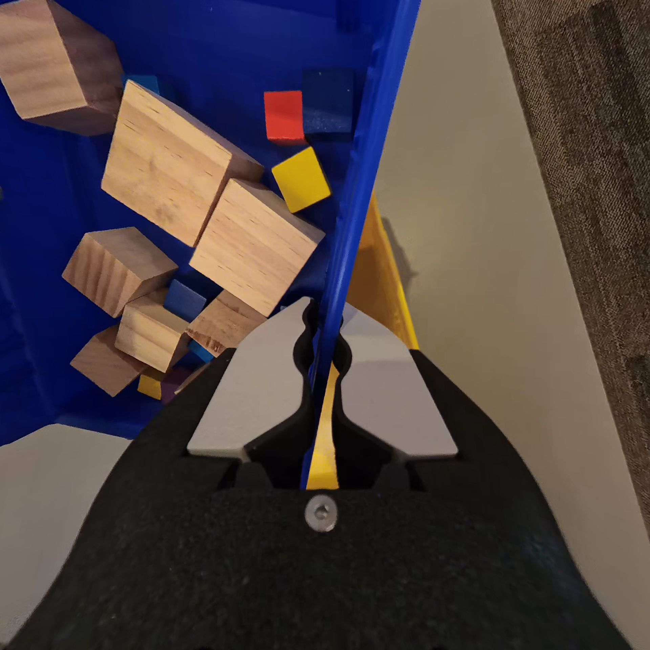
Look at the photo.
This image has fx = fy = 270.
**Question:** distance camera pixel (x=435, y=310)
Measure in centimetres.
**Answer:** around 28.5cm

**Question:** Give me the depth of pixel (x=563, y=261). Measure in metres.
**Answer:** around 0.254m

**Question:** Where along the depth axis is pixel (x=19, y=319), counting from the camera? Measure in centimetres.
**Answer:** around 17.4cm

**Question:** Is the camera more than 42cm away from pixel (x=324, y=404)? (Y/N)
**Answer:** N

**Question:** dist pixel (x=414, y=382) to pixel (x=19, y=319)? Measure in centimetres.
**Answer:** around 24.0cm

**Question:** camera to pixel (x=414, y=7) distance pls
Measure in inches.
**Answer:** around 2.7in

